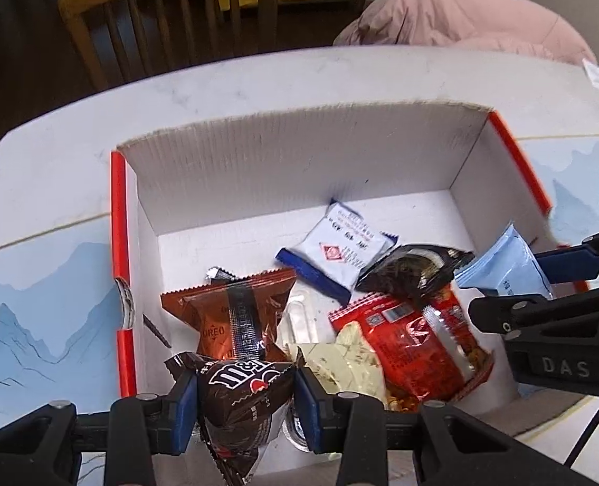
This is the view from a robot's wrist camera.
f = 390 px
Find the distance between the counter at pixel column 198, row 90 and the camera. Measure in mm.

About 419 millimetres

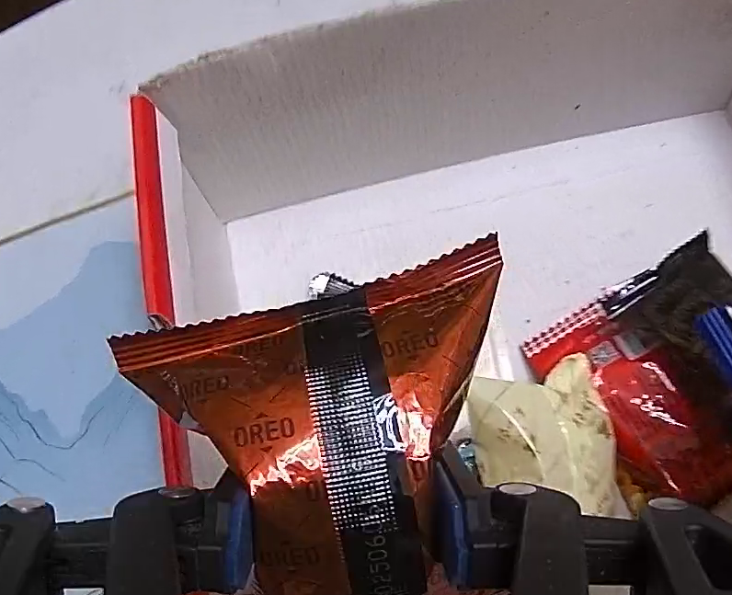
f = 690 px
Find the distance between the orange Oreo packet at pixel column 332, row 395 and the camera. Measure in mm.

About 129 millimetres

